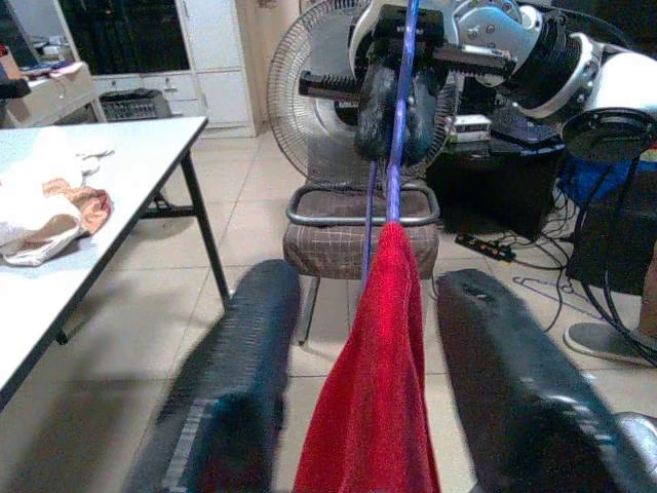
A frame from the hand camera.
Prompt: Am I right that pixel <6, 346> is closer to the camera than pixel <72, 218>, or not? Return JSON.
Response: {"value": true}

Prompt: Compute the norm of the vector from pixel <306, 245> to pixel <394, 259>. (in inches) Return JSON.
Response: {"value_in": 39.7}

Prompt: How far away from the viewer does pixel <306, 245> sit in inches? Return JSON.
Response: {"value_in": 44.0}

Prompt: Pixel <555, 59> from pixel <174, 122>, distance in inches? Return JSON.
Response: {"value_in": 34.9}

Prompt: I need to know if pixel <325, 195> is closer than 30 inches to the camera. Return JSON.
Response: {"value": false}

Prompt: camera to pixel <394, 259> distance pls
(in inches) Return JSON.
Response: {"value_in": 4.5}

